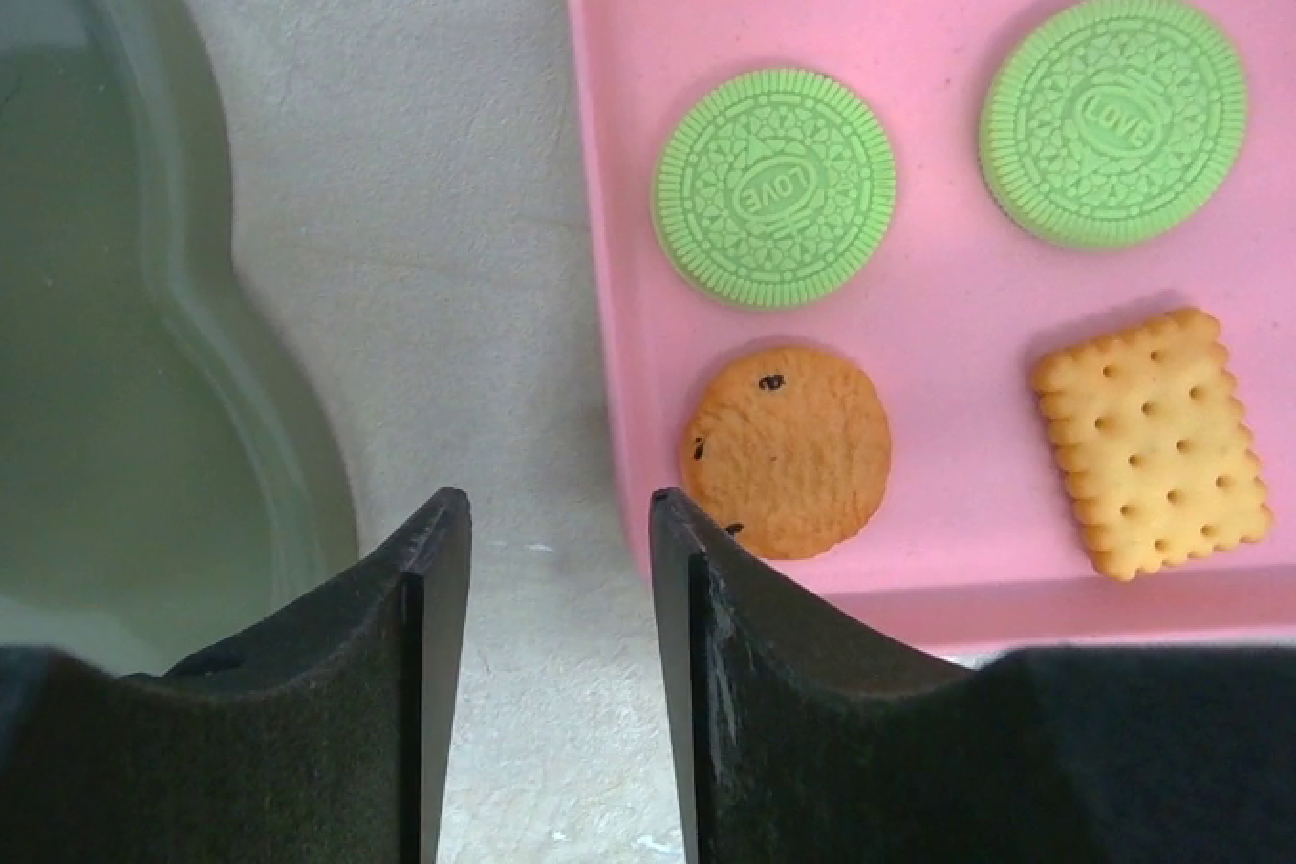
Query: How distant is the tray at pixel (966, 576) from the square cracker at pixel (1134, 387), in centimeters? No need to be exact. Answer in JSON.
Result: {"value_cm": 5}
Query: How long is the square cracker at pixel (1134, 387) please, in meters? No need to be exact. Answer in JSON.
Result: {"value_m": 0.05}
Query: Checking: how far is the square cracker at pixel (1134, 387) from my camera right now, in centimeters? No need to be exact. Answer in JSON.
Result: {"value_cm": 15}
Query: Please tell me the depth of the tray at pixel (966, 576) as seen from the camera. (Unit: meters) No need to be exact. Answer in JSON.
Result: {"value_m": 0.17}
